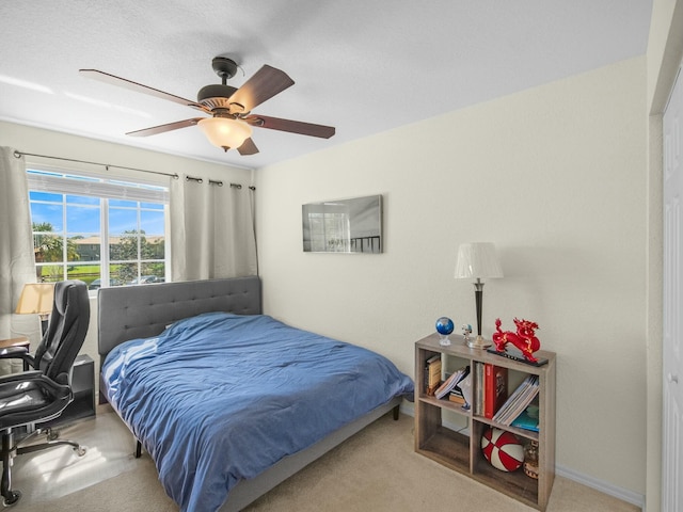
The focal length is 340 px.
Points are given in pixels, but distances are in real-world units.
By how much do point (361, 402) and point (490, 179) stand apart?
179cm

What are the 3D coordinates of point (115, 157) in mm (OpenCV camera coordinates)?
(-2210, -967, 3295)

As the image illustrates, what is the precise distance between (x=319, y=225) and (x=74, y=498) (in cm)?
264

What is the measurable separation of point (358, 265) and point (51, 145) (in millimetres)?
2896

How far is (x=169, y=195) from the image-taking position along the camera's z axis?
3.63m

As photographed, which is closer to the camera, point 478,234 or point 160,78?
point 160,78

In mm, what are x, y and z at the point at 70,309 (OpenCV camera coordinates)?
(-1668, 332, 2074)

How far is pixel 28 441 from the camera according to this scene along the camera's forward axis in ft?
8.11

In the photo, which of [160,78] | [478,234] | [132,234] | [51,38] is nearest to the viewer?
[51,38]

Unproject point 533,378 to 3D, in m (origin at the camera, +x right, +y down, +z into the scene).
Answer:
(1.13, 0.72, 1.99)

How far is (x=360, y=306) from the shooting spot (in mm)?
3176

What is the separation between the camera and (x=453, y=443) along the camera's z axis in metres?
2.38

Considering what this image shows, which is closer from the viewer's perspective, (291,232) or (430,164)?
(430,164)

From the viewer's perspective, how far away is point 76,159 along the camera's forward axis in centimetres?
307

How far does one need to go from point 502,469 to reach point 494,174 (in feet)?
6.26

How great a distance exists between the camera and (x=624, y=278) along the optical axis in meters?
1.86

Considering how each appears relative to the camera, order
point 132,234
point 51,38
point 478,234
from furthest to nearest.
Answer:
point 132,234, point 478,234, point 51,38

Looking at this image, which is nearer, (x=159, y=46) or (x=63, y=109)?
(x=159, y=46)

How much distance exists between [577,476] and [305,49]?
9.50 ft

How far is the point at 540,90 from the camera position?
6.98ft

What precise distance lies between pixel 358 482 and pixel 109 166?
3.46 m

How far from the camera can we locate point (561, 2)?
1.43m

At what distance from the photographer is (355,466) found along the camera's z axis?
216 centimetres
